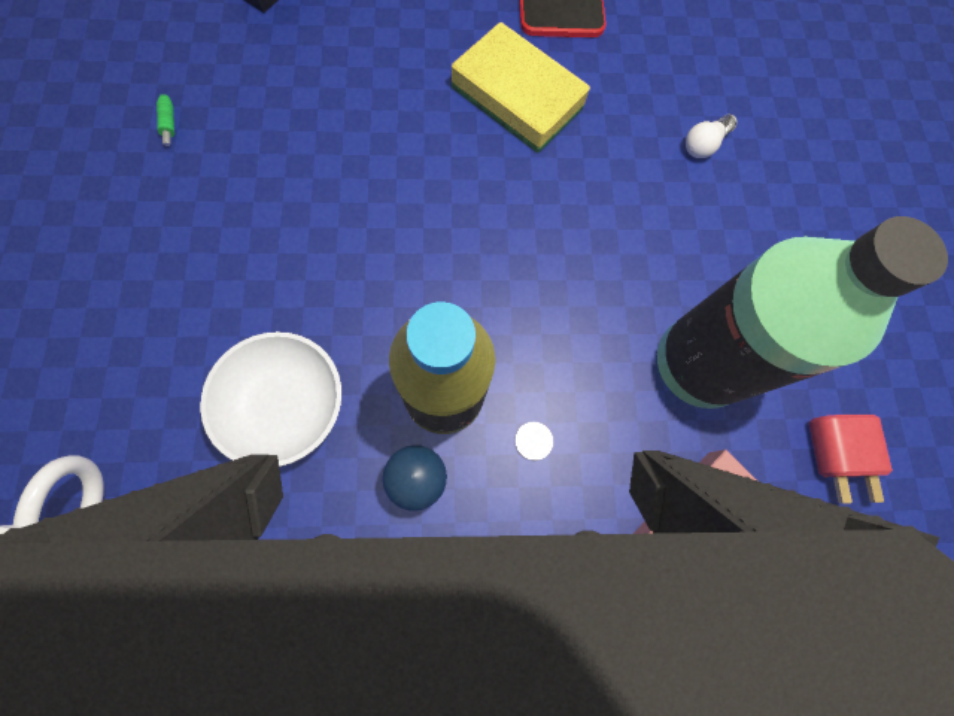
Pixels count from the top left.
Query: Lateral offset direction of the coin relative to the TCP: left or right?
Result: right
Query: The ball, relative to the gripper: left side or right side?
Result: left
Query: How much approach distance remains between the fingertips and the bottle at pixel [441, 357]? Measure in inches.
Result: 4.0
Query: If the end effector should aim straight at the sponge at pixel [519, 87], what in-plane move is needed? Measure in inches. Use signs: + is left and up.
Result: (-1.9, +5.3)
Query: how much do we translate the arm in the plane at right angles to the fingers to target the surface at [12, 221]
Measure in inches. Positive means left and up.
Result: (+12.7, +1.5)
